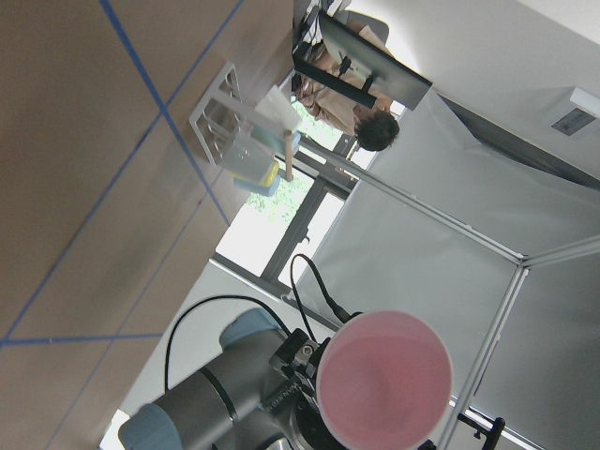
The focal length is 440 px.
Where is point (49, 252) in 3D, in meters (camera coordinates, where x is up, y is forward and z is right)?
(-0.034, 0.591, -0.341)

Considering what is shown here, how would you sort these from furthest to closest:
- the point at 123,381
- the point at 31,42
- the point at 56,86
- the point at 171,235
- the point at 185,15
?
the point at 123,381 → the point at 171,235 → the point at 185,15 → the point at 56,86 → the point at 31,42

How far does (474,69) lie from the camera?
268.1 centimetres

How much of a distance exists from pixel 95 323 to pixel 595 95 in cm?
268.1

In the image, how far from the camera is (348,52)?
1.142 m

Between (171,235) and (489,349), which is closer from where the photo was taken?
(171,235)

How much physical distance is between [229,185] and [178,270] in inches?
10.59

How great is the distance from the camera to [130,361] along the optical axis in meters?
1.209

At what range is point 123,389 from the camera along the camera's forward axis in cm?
127.2

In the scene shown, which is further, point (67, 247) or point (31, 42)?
point (67, 247)

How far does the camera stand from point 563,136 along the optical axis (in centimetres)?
279.6

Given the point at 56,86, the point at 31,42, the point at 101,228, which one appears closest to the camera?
the point at 31,42

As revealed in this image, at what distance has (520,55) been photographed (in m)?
2.389

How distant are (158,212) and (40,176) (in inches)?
14.24

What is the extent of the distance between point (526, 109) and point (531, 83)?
0.794 ft

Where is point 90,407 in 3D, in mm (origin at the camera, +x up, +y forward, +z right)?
(-450, 1087, -525)

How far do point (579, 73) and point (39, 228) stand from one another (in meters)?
2.628

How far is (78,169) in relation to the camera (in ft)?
1.829

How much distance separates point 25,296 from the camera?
593 millimetres

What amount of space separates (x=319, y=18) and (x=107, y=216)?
2.280 feet

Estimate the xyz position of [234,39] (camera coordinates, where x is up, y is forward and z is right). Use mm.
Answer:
(333, 772, -116)

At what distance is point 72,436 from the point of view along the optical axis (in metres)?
1.073
